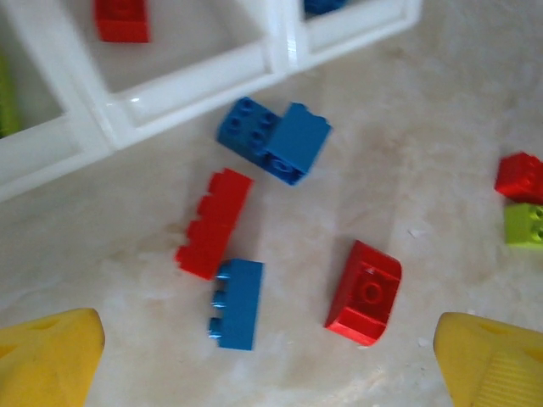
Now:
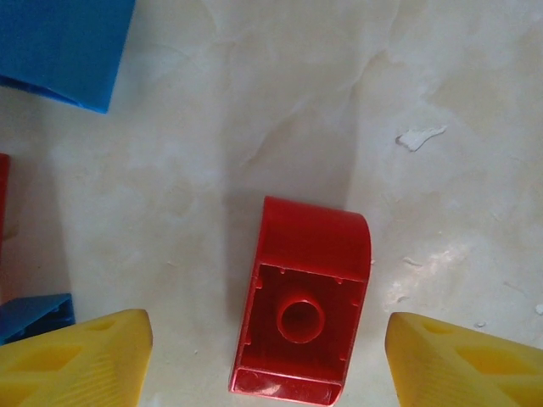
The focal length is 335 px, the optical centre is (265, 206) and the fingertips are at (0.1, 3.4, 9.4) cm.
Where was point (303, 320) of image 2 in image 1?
[371, 294]
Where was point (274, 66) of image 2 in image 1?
[364, 187]
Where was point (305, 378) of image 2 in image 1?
[371, 319]
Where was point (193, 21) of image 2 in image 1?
[335, 160]
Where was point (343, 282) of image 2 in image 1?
[390, 280]
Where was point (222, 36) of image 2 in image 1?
[346, 169]
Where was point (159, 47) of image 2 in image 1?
[321, 166]
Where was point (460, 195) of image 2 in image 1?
[433, 263]
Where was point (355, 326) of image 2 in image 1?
[393, 301]
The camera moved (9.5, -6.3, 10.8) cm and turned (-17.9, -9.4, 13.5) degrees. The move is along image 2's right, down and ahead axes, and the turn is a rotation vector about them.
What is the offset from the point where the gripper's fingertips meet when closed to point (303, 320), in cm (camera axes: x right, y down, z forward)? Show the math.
In image 1: (371, 294)
Lens distortion: small
With the camera's turn undone = (371, 294) rotated by (17.9, 9.4, -13.5) degrees = (439, 155)
Parallax in y = 155 - 320 = -165 px
Pixels from centre = 155 - 206 = -51 px
Depth = (focal length * move down - pixels from centre * move ahead) / parallax = (335 * (-6.3) - (-51) * 10.8) / (-165) = (-2110.5 - (-550.8)) / (-165) = -1559.7 / (-165) = 9.5 cm
Right of the camera = (x - centre x) * depth / focal length = (303 - 265) * 9.5 / 335 = 1.1 cm
Down from the camera = (y - centre y) * depth / focal length = (320 - 206) * 9.5 / 335 = 3.2 cm
From the fingertips = (right, down, depth) - fingertips = (1.1, 3.2, 9.5) - (0.1, 3.4, 9.4) = (1.0, -0.2, 0.1) cm
Between the fingers? yes
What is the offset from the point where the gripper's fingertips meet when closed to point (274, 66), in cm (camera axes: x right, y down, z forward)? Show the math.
In image 1: (364, 187)
Lens distortion: small
With the camera's turn undone = (364, 187) rotated by (17.9, 9.4, -13.5) degrees = (417, 38)
Parallax in x = 417 - 274 = 143 px
Pixels from centre = 417 - 265 = 152 px
Depth = (focal length * move right - pixels from centre * move ahead) / parallax = (335 * 9.5 - 152 * 10.8) / 143 = (3182.5 - 1641.6) / 143 = 1540.9 / 143 = 10.8 cm
Right of the camera = (x - centre x) * depth / focal length = (274 - 265) * 10.8 / 335 = 0.3 cm
Down from the camera = (y - centre y) * depth / focal length = (66 - 206) * 10.8 / 335 = -4.5 cm
From the fingertips = (right, down, depth) - fingertips = (0.3, -4.5, 10.8) - (0.1, 3.4, 9.4) = (0.2, -7.9, 1.4) cm
Between the fingers? no
